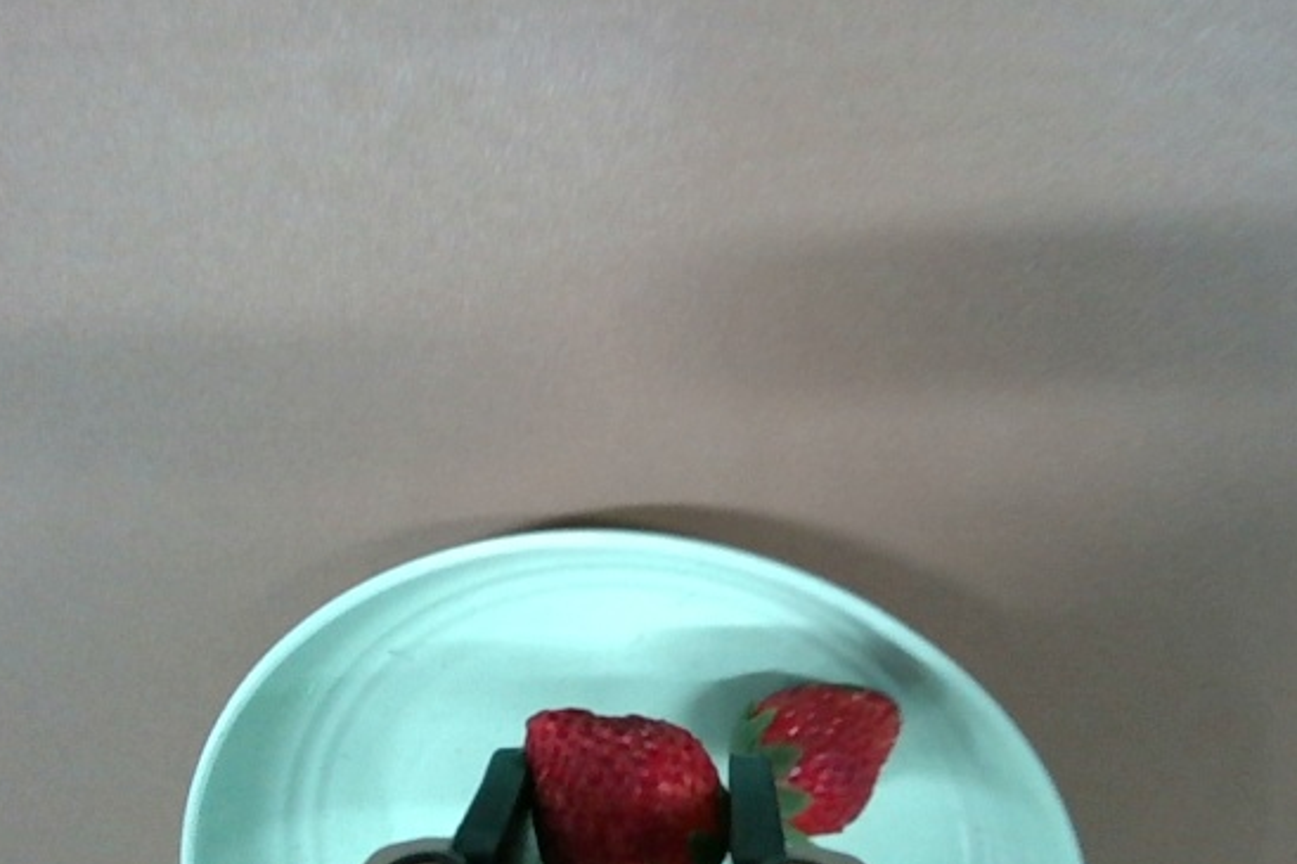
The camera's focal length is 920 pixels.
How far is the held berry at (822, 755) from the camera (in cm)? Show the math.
Real size ≈ 2.8 cm
Opposite edges: (748, 720), (877, 781)
Apparent size = √((877 − 748)² + (781 − 720)²) = 143 px
Distance from the camera = focal length × real size ÷ apparent size = 920 × 2.8 ÷ 143 = 18.0 cm
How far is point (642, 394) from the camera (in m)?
0.19
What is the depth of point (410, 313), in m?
0.19
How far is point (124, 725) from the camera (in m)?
0.22
